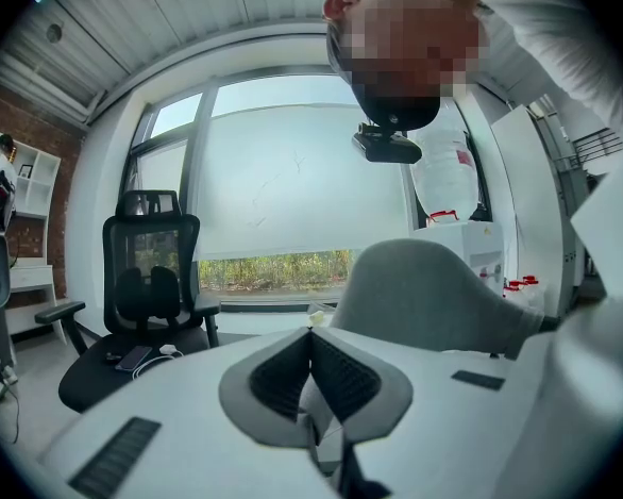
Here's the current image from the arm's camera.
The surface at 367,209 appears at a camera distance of 107.0 centimeters.
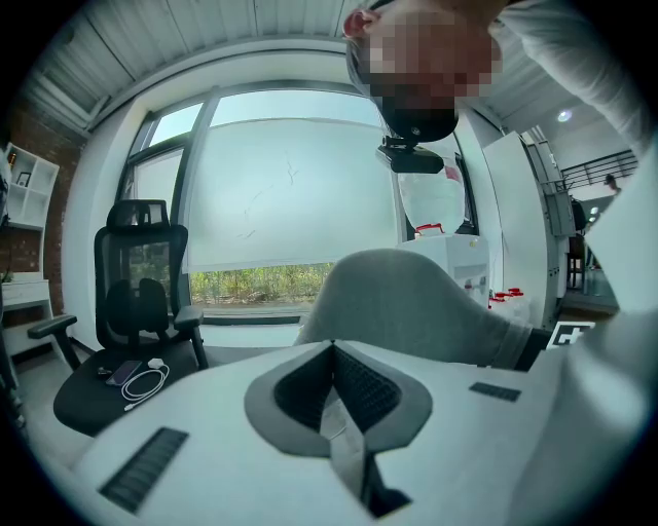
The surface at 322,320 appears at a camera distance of 24.7 centimeters.
